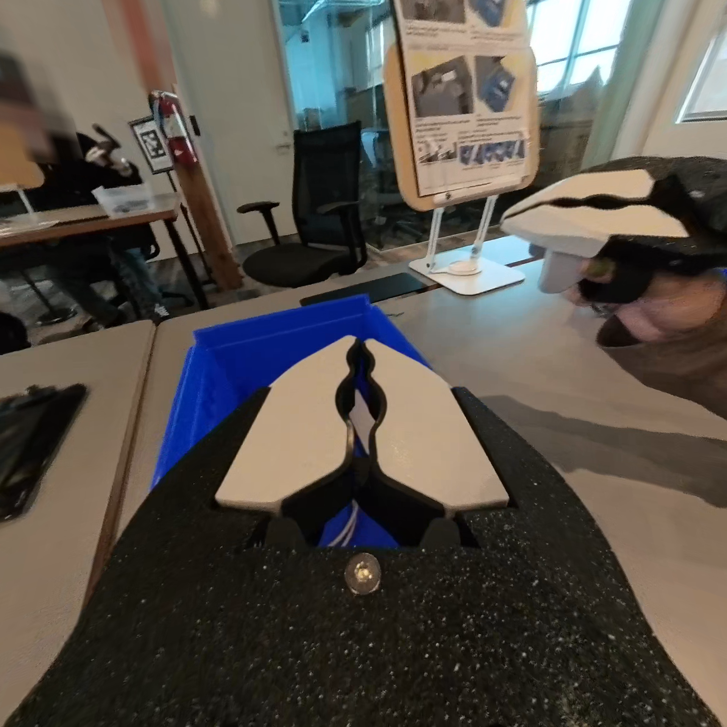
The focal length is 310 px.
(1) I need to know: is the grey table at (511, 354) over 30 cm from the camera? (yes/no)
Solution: Yes.
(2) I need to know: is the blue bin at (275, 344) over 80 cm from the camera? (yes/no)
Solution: No.
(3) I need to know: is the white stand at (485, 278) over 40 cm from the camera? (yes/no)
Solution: Yes.
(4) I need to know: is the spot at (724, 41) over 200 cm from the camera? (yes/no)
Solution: Yes.
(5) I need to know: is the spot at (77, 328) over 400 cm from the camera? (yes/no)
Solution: No.
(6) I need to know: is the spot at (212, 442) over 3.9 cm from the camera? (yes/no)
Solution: Yes.
